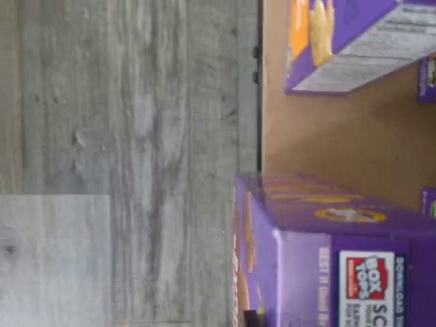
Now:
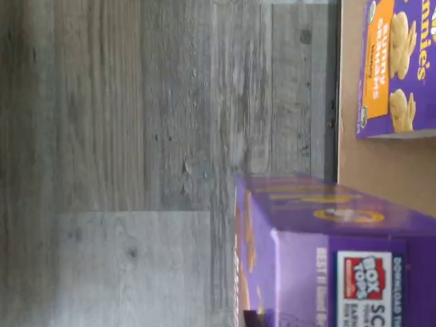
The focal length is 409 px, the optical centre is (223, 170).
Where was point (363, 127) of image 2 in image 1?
[289, 75]
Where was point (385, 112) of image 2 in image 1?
[306, 43]
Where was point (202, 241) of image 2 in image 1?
[100, 233]
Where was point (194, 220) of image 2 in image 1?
[89, 206]
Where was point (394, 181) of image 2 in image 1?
[335, 151]
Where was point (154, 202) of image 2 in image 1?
[36, 183]
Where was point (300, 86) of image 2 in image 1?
[224, 34]
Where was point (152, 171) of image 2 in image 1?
[33, 143]
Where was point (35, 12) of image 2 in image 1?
out of view
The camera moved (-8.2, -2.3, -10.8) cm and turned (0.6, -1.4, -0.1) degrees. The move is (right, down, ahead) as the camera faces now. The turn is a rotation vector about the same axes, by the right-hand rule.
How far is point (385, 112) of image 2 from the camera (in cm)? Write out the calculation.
Same point in image 1: (306, 43)
Lens distortion: small
Corrected for the turn = (306, 43) rotated by (-0.6, 1.4, 0.1) degrees = (316, 47)
Disparity in x = 316 − 385 = -69 px
Pixels from centre = 316 − 223 = 93 px
Depth = (focal length × move right − pixels from centre × move ahead) / disparity = (409 × (-8.2) − 93 × (-10.8)) / (-69) = (-3353.8 − (-1004.4)) / (-69) = -2349.4 / (-69) = 34.0 cm
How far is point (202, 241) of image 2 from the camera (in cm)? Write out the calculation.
Same point in image 1: (100, 233)
Lens distortion: small
Corrected for the turn = (100, 233) rotated by (-0.6, 1.4, 0.1) degrees = (111, 237)
Disparity in x = 111 − 202 = -91 px
Pixels from centre = 111 − 223 = -112 px
Depth = (focal length × move right − pixels from centre × move ahead) / disparity = (409 × (-8.2) − (-112) × (-10.8)) / (-91) = (-3353.8 − 1209.6) / (-91) = -4563.4 / (-91) = 50.1 cm
